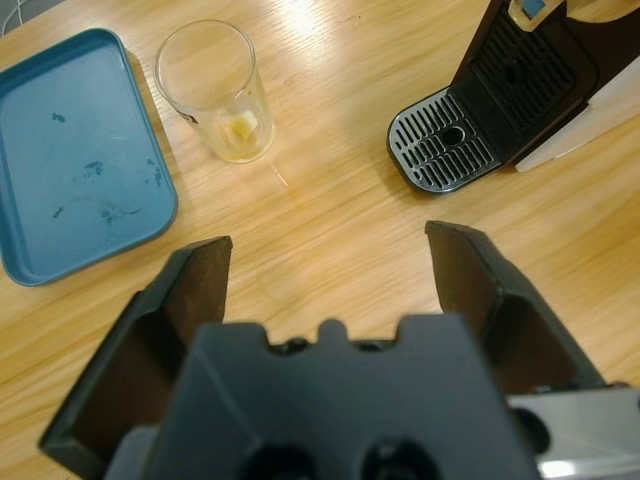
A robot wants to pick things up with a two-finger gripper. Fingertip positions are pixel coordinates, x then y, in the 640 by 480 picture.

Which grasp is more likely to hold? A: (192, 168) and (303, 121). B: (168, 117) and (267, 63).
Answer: B

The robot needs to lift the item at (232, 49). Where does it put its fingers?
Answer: [[167, 118], [270, 65]]

